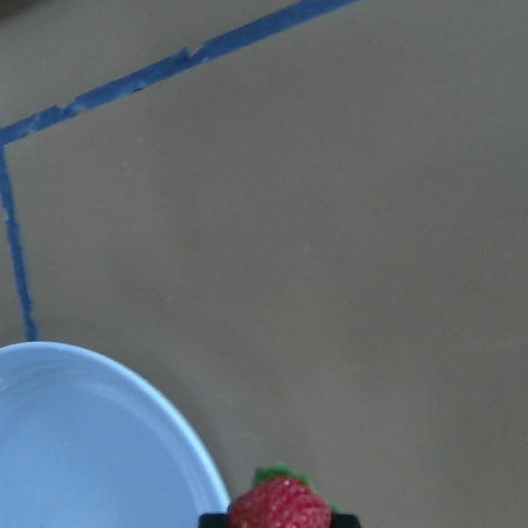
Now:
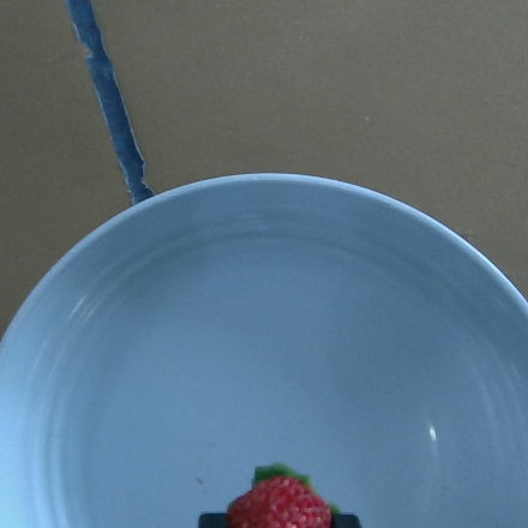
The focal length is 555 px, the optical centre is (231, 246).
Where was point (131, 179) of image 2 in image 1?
[23, 311]
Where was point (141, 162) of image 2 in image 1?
[30, 301]
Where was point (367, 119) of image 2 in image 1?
[171, 299]
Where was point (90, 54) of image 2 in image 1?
[7, 218]
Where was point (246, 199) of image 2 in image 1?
[65, 357]
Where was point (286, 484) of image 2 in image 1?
on the gripper
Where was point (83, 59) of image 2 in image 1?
[2, 220]
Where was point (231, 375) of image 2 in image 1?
[66, 464]
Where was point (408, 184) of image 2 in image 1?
[191, 353]
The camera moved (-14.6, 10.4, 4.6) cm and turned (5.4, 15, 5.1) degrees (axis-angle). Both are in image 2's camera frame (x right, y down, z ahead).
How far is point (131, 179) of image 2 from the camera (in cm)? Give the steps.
In image 1: (23, 311)
Lens distortion: small
Without the rotation = (23, 311) rotated by (-5.4, -15, -5.1) degrees = (-161, 408)
Shift in x = -161 − 131 = -292 px
Pixels from centre = -161 − 231 = -392 px
Depth = (focal length × move right − pixels from centre × move ahead) / shift = (555 × (-14.6) − (-392) × 4.6) / (-292) = (-8103 − (-1803.2)) / (-292) = -6299.8 / (-292) = 21.6 cm
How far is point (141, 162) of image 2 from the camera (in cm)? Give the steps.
In image 1: (30, 301)
Lens distortion: small
Without the rotation = (30, 301) rotated by (-5.4, -15, -5.1) degrees = (-152, 395)
Shift in x = -152 − 141 = -293 px
Pixels from centre = -152 − 231 = -383 px
Depth = (focal length × move right − pixels from centre × move ahead) / shift = (555 × (-14.6) − (-383) × 4.6) / (-293) = (-8103 − (-1761.8)) / (-293) = -6341.2 / (-293) = 21.6 cm
